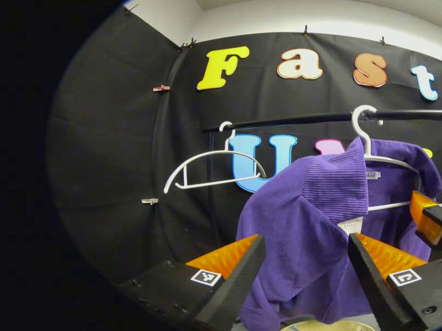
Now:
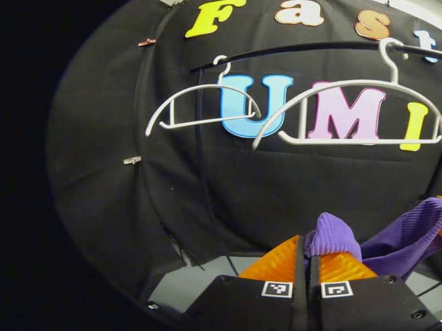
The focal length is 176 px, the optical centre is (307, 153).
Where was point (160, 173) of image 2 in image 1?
[175, 215]
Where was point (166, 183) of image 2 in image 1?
[180, 224]
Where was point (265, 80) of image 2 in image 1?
[272, 140]
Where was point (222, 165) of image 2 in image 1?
[234, 214]
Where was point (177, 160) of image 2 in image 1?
[192, 206]
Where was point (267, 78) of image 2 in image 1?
[273, 138]
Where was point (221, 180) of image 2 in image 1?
[232, 227]
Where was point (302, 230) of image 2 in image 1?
hidden
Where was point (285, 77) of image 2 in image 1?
[289, 136]
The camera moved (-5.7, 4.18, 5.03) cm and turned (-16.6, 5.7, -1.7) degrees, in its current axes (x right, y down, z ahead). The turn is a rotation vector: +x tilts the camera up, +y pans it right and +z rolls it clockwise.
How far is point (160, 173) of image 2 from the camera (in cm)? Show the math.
In image 1: (175, 215)
Lens distortion: too large to triangulate
Depth ≈ 72.0 cm
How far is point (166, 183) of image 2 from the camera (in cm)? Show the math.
In image 1: (180, 224)
Lens distortion: too large to triangulate
Depth ≈ 75.5 cm
